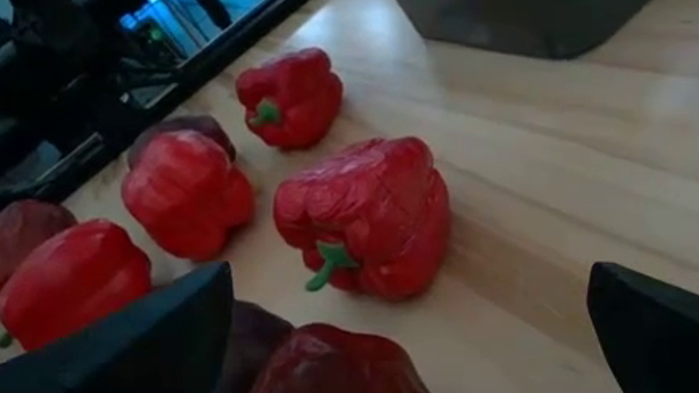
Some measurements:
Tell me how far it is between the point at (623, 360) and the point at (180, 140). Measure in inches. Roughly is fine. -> 11
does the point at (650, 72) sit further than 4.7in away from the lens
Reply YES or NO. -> YES
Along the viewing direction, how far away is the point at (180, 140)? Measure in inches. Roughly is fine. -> 13
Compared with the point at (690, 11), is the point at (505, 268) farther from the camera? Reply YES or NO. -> NO
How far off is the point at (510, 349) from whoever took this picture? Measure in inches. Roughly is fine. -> 7
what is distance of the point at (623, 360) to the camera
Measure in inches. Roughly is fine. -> 4
